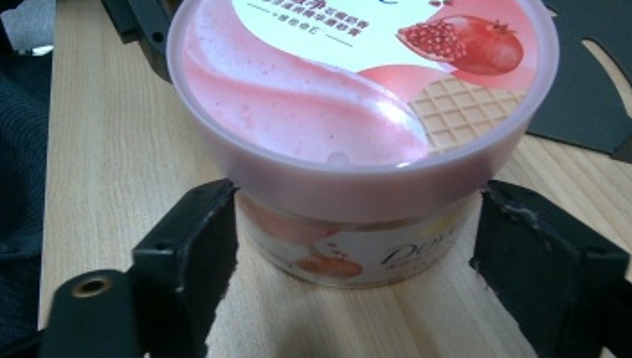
(1) How much is the distance from the surface at x=15, y=44 to the surface at x=553, y=168 in cm?
Solution: Approximately 38.5 centimetres.
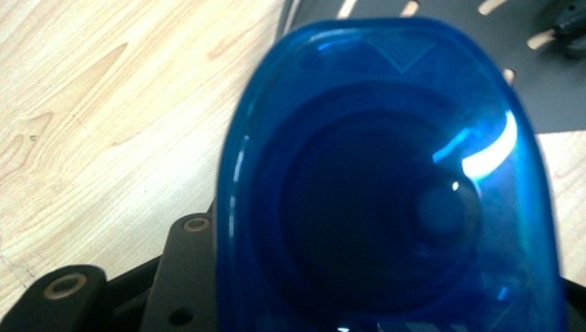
(2) How much is the distance from the surface at x=86, y=96 to the surface at x=567, y=237 in cm?
Solution: Approximately 33.4 centimetres.
